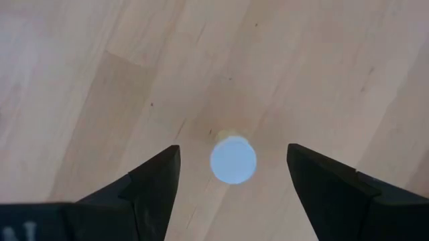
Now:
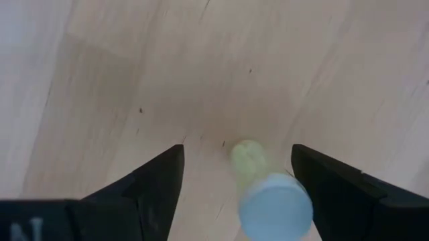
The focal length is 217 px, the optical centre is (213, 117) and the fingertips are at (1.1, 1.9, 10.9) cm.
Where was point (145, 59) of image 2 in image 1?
[157, 70]
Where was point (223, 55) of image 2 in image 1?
[211, 67]
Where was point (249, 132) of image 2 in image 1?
[229, 122]
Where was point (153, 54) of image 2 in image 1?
[163, 66]
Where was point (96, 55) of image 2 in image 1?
[123, 67]
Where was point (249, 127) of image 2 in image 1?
[229, 119]
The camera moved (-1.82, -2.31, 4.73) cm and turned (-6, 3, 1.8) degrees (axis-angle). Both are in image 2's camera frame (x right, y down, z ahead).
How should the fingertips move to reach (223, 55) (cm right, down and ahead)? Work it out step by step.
Same point in image 1: (211, 67)
Lens distortion: small
With the camera's turn undone = (211, 67) rotated by (6, -3, -1.8) degrees = (197, 43)
Disparity in x = 197 − 223 = -26 px
Pixels from centre = 197 − 213 = -16 px
Depth = (focal length × move right − pixels from centre × move ahead) / disparity = (217 × (-1.82) − (-16) × 4.73) / (-26) = (-394.94 − (-75.68)) / (-26) = -319.26 / (-26) = 12.3 cm
Right of the camera = (x − centre x) × depth / focal length = (223 − 213) × 12.3 / 217 = 0.6 cm
Down from the camera = (y − centre y) × depth / focal length = (55 − 117) × 12.3 / 217 = -3.5 cm
Offset = (right, down, depth) − fingertips = (0.6, -3.5, 12.3) − (1.1, 1.9, 10.9) = (-0.5, -5.4, 1.4) cm
Between the fingers? no
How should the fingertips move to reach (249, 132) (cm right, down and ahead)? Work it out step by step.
Same point in image 1: (229, 122)
Lens distortion: small
With the camera's turn undone = (229, 122) rotated by (6, -3, -1.8) degrees = (217, 99)
Disparity in y = 99 − 132 = -33 px
Pixels from centre = 99 − 117 = -18 px
Depth = (focal length × move down − pixels from centre × move ahead) / disparity = (217 × (-2.31) − (-18) × 4.73) / (-33) = (-501.27 − (-85.14)) / (-33) = -416.13 / (-33) = 12.6 cm
Right of the camera = (x − centre x) × depth / focal length = (249 − 213) × 12.6 / 217 = 2.1 cm
Down from the camera = (y − centre y) × depth / focal length = (132 − 117) × 12.6 / 217 = 0.9 cm
Offset = (right, down, depth) − fingertips = (2.1, 0.9, 12.6) − (1.1, 1.9, 10.9) = (1.0, -1.0, 1.7) cm
Between the fingers? no
